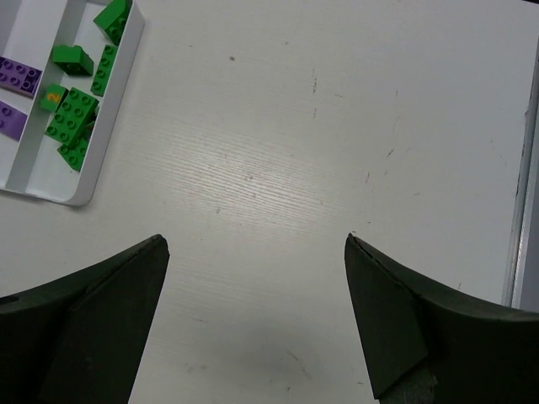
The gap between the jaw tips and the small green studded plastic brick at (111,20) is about 382mm.
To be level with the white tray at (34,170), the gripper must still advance 201mm.
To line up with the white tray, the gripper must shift left.
